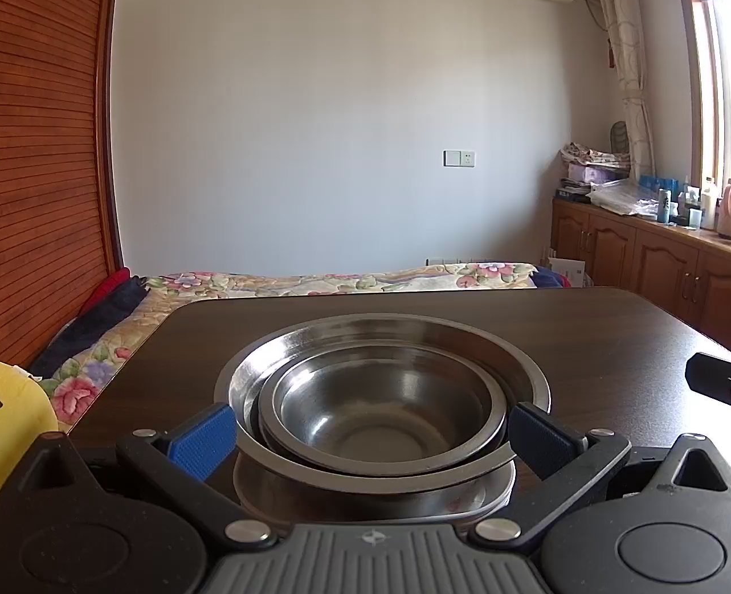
Query: I'm trying to tell which is farther from the camera, pixel (636,163) or the dark wooden table at (628,346). Return JSON.
Result: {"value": "pixel (636,163)"}
Query: What is the distance between the camera and the larger bowl at (280,364) (cm)? Return JSON.
Result: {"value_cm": 25.7}
Query: Assess if the floral bedding at (103,352) is at a larger distance from the camera than the small bowl at (379,412). Return JSON.
Result: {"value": true}
Query: Looking at this photo, what's the depth of pixel (623,200) (cm)? Return JSON.
Result: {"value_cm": 169.8}
Query: Pixel (501,128) vs pixel (678,218): is the first one farther from the camera? Return JSON.
Result: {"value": true}
Query: What's the distance to pixel (366,127) from the camera position (cm)? Return JSON.
Result: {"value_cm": 210.3}
Query: Tell me the distance between the camera and pixel (276,485). Report lengths in cm. Return JSON.
Result: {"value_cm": 16.8}
Query: How far does pixel (196,362) lie from the point of view of this shot (cm)? Return JSON.
Result: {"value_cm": 40.1}
